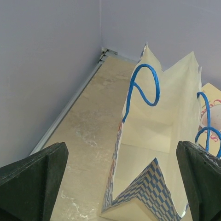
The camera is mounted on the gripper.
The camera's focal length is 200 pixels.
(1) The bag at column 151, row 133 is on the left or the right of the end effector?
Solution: Right.
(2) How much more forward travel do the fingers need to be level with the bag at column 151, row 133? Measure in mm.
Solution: 257 mm.
